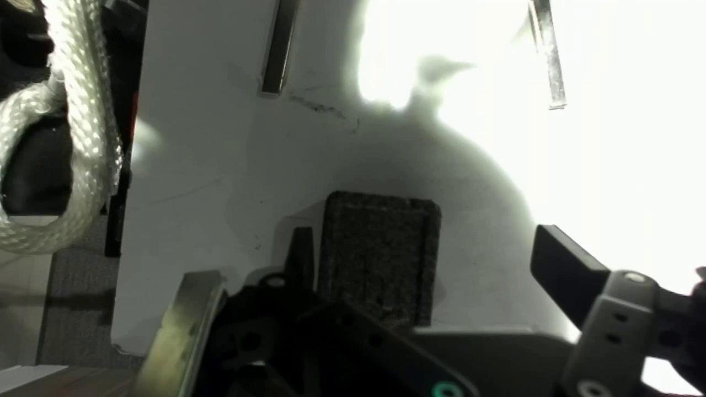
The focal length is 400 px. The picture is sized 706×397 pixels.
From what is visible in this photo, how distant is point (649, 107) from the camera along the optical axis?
0.670 ft

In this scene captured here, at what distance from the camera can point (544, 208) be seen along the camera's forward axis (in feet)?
0.656

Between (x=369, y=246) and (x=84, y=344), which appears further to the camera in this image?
(x=84, y=344)

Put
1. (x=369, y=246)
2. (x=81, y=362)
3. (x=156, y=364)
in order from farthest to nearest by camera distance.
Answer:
(x=81, y=362)
(x=369, y=246)
(x=156, y=364)

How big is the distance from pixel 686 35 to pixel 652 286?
6.65 inches

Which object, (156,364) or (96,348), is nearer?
(156,364)

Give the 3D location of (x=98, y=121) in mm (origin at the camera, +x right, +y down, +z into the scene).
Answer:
(-141, -43, 225)

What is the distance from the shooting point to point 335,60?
21.2 centimetres

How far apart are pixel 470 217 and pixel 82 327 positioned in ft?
3.725

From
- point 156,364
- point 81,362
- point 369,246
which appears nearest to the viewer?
point 156,364

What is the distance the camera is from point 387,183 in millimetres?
204

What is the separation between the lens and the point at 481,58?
21.0cm

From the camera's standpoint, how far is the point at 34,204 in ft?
0.836

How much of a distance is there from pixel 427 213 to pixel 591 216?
84mm

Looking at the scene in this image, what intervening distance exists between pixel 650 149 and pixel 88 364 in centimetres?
120.4

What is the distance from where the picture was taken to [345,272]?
182mm

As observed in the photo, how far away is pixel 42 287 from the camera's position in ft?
3.320

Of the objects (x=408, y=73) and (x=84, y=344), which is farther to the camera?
(x=84, y=344)

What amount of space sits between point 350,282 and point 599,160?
138 mm

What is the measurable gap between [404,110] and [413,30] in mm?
44

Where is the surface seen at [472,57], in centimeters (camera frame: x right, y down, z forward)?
(6.3, -7.4, 21.0)

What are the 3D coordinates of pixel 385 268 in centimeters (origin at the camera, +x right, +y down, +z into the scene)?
(1.5, 3.2, 18.2)

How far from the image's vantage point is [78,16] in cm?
21.0
